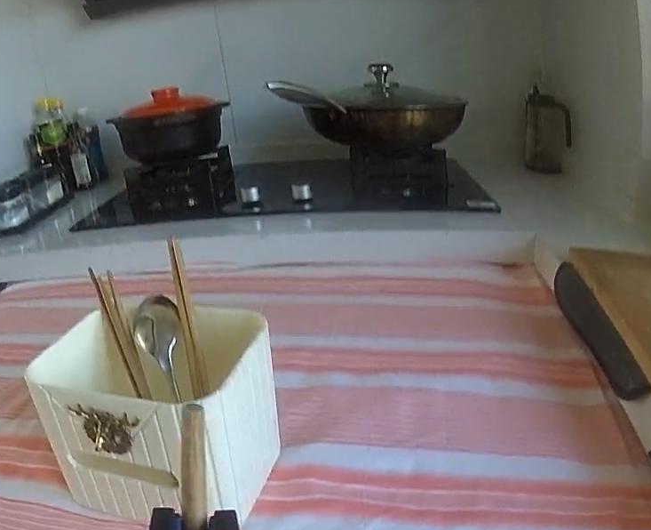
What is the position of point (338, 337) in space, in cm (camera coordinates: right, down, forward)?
(1.5, 8.1, 61.8)

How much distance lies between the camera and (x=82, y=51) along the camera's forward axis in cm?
123.7

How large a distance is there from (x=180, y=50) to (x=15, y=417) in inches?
40.58

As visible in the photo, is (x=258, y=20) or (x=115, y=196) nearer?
(x=115, y=196)

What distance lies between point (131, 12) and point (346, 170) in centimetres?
66.3

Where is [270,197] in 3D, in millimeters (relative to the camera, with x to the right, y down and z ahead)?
(-95, -120, 974)

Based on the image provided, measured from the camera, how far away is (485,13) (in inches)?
46.43

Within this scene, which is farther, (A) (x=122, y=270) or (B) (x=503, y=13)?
(B) (x=503, y=13)

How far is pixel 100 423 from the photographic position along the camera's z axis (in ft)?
1.063

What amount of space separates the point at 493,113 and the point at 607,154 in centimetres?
38.3

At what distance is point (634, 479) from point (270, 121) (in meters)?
1.128

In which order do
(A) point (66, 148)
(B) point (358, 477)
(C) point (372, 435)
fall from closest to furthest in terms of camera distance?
(B) point (358, 477)
(C) point (372, 435)
(A) point (66, 148)

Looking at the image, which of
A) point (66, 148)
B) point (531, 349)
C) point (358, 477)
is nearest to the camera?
point (358, 477)

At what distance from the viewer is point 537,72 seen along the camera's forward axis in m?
1.212

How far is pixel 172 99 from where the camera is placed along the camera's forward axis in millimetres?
1023

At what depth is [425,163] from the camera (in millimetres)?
991

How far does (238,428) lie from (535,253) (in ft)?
1.912

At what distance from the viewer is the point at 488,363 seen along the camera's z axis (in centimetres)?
55.5

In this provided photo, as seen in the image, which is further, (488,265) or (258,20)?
(258,20)

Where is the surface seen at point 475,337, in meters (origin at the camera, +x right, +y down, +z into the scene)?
(0.174, 0.075, 0.608)

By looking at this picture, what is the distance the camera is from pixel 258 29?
1.227m

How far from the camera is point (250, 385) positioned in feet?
1.187

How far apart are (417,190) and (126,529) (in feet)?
2.536
